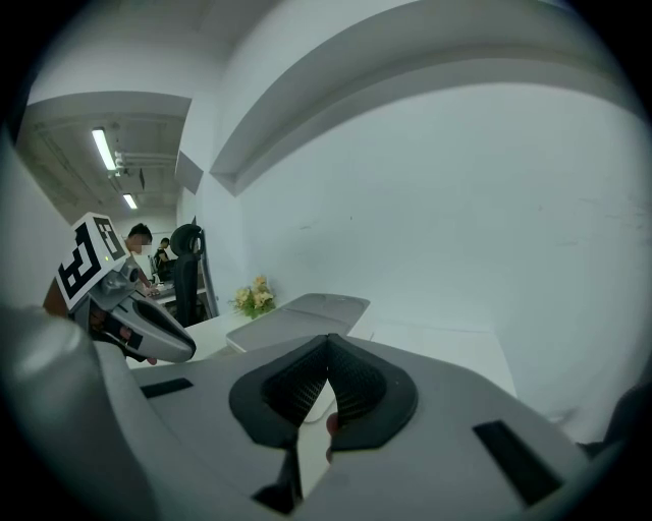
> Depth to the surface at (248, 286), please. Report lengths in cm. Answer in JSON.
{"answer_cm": 85}
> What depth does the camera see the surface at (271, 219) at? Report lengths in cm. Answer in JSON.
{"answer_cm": 61}
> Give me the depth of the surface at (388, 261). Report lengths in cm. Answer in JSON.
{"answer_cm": 36}
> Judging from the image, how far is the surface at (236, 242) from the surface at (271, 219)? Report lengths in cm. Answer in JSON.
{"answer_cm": 38}
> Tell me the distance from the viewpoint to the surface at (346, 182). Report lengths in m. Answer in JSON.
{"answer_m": 0.39}
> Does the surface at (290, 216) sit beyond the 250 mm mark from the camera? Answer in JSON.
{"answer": true}
